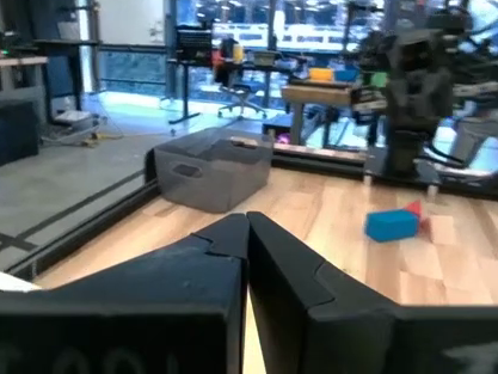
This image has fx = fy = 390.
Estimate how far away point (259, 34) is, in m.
4.723
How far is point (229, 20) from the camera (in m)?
4.824
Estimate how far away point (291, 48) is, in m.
4.608
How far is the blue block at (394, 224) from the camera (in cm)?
53.4
